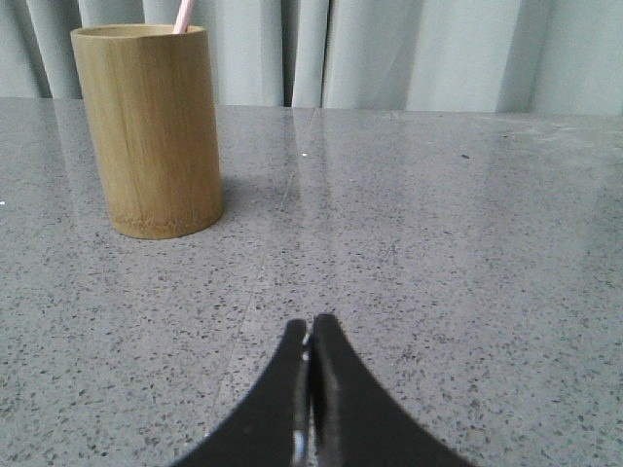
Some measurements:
Input: Taking depth into account, what's the distance between the spot at pixel [218, 255] and the spot at pixel [65, 291]? A rough figure will do.
Output: about 3 inches
Input: how far away is the spot at pixel [280, 334] from the spot at pixel [32, 191]
A rough figure will do.
Output: about 11 inches
Input: What is the range offset of the spot at pixel [218, 255] behind the spot at pixel [46, 414]? A rough figure will do.
Output: about 4 inches
